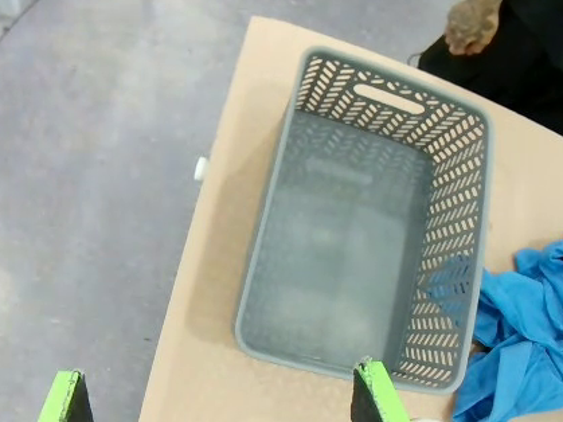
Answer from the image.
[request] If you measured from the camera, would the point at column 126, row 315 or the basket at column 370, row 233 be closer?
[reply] The basket at column 370, row 233
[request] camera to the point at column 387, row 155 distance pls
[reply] Roughly 0.591 m
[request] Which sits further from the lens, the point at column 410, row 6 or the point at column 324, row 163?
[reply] The point at column 410, row 6
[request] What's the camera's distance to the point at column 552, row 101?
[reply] Roughly 0.835 m
